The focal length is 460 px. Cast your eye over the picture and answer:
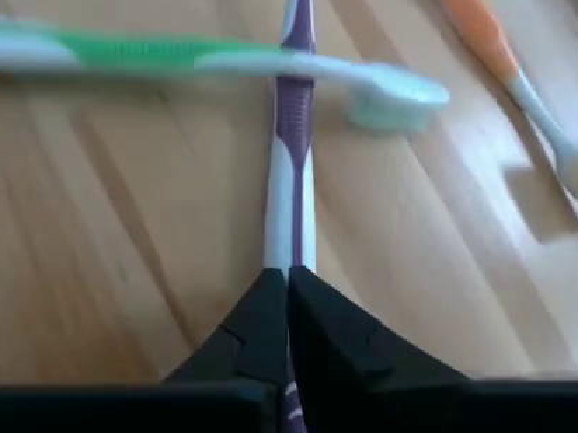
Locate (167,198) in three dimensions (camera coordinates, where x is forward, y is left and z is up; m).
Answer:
(0.105, 0.029, 0.004)

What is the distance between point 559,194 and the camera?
0.161 meters

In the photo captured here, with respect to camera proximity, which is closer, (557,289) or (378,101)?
(378,101)

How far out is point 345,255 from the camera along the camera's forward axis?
0.123 metres

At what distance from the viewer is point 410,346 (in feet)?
0.225

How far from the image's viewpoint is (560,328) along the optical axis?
0.152m

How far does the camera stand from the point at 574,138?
0.168 meters

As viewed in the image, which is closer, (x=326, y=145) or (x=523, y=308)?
(x=326, y=145)

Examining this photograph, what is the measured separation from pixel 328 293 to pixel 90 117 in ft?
0.218

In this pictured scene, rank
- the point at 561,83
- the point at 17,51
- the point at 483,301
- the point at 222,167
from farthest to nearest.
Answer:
the point at 561,83 → the point at 483,301 → the point at 222,167 → the point at 17,51

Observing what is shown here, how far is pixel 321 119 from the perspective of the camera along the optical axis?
126 mm

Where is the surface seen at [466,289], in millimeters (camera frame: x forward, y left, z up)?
(138, -52, -21)

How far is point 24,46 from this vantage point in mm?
89

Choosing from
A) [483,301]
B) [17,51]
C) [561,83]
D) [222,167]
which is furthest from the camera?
[561,83]

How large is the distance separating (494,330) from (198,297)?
3.58 inches

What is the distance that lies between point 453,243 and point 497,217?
2.0cm

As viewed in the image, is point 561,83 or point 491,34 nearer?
point 491,34

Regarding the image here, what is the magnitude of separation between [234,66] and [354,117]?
1.54 inches

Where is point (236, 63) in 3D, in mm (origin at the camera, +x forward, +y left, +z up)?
(106, 13, 36)

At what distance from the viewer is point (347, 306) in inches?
3.26

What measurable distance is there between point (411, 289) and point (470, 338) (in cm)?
2.5

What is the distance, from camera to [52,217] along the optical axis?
0.094m

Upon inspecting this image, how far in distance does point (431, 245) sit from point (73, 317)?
0.319 feet
